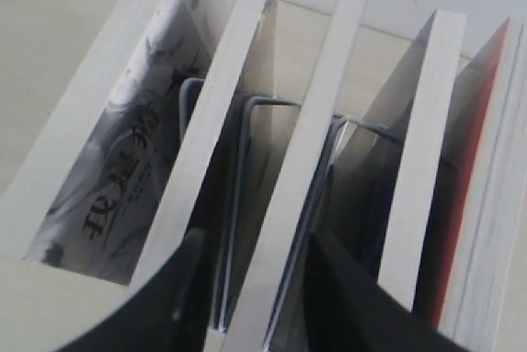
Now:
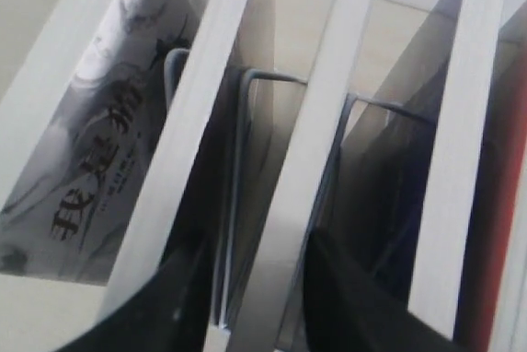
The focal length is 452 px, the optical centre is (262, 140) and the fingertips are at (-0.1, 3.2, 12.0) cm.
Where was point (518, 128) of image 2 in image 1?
[470, 151]
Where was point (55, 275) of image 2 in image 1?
[83, 269]
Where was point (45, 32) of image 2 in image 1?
[84, 65]
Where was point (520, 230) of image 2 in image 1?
[466, 233]
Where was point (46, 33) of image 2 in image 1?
[85, 66]
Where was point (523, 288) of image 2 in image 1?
[467, 280]
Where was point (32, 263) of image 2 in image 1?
[67, 257]
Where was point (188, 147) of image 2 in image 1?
[201, 162]
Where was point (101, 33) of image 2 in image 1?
[130, 66]
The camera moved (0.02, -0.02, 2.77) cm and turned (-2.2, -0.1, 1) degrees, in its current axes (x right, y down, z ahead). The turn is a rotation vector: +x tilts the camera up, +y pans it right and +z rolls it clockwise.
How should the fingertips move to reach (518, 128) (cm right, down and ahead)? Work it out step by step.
Match in image 1: (470, 151)
Lens distortion: small
Without the rotation = (470, 151) rotated by (2.2, 0.1, -1) degrees = (471, 130)
Parallax in x = 471 - 518 = -47 px
Pixels from centre = 471 - 262 = 209 px
Depth = (focal length * move right - pixels from centre * move ahead) / parallax = (452 * 0.02 - 209 * 2.77) / (-47) = (9.04 - 578.93) / (-47) = -569.89 / (-47) = 12.1 cm
Right of the camera = (x - centre x) * depth / focal length = (518 - 262) * 12.1 / 452 = 6.9 cm
Down from the camera = (y - centre y) * depth / focal length = (128 - 140) * 12.1 / 452 = -0.3 cm
From the fingertips = (right, down, depth) - fingertips = (6.9, -0.3, 12.1) - (-0.1, 3.2, 12.0) = (7.0, -3.5, 0.1) cm
Would closing now pinch that exact spot? no
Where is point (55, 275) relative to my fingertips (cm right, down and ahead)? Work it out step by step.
Match in image 1: (83, 269)
Lens distortion: small
Without the rotation = (83, 269) rotated by (2.2, 0.1, -1) degrees = (88, 253)
Parallax in x = 88 - 55 = 33 px
Pixels from centre = 88 - 262 = -174 px
Depth = (focal length * move right - pixels from centre * move ahead) / parallax = (452 * 0.02 - (-174) * 2.77) / 33 = (9.04 - (-481.98)) / 33 = 491.02 / 33 = 14.9 cm
Right of the camera = (x - centre x) * depth / focal length = (55 - 262) * 14.9 / 452 = -6.8 cm
Down from the camera = (y - centre y) * depth / focal length = (275 - 140) * 14.9 / 452 = 4.5 cm
From the fingertips = (right, down, depth) - fingertips = (-6.8, 4.5, 14.9) - (-0.1, 3.2, 12.0) = (-6.7, 1.3, 2.9) cm
Would closing now pinch that exact spot? no
